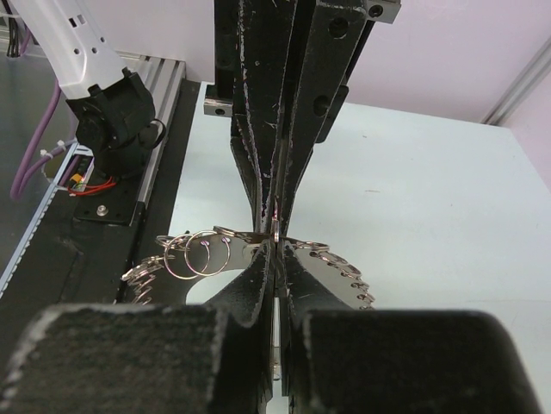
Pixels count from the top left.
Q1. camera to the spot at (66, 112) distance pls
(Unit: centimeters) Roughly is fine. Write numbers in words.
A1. fifty-five centimetres

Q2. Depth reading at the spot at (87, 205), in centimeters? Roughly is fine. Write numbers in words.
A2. forty-four centimetres

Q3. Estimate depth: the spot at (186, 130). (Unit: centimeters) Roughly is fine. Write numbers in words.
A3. fifty-eight centimetres

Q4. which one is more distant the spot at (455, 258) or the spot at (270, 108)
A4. the spot at (455, 258)

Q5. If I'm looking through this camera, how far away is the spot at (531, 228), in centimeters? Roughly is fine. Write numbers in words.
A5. fifty-nine centimetres

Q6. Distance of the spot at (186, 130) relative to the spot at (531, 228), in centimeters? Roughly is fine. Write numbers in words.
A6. sixty-three centimetres

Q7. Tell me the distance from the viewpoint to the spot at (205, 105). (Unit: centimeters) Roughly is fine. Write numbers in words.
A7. twenty centimetres

